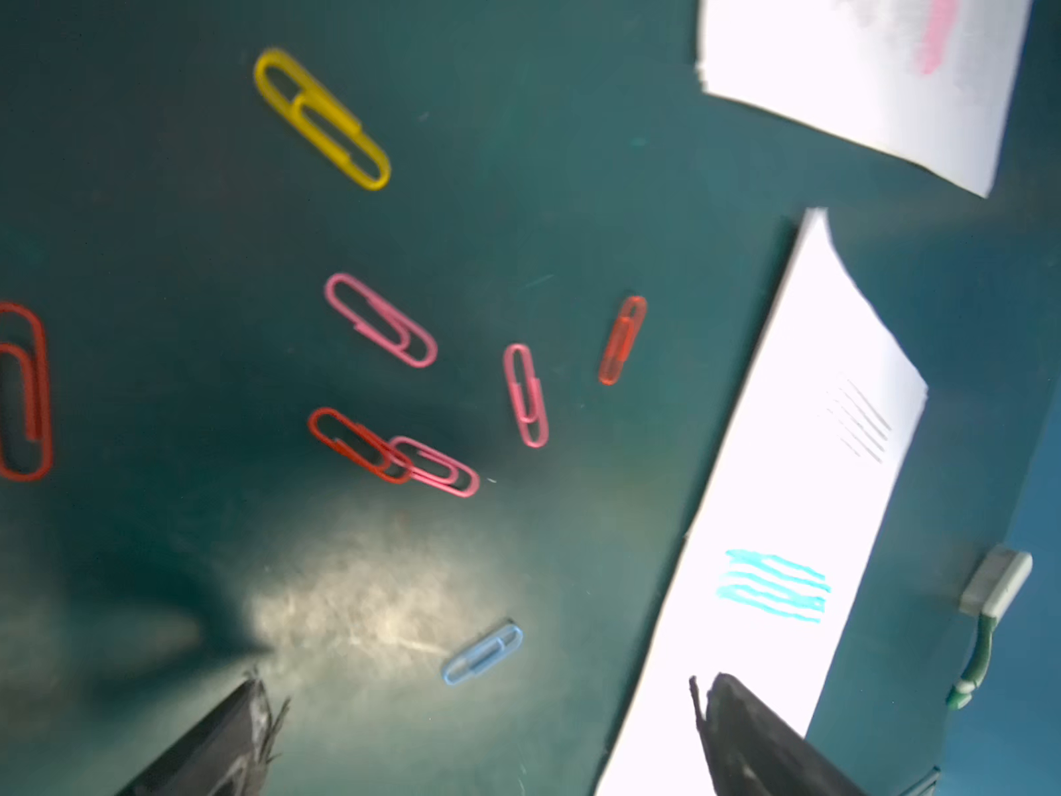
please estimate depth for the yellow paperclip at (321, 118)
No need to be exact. 9cm.
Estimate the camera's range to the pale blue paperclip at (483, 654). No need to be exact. 14cm.
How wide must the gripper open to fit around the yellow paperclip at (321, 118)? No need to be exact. 1cm.
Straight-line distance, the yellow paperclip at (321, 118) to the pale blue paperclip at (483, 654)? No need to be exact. 14cm.
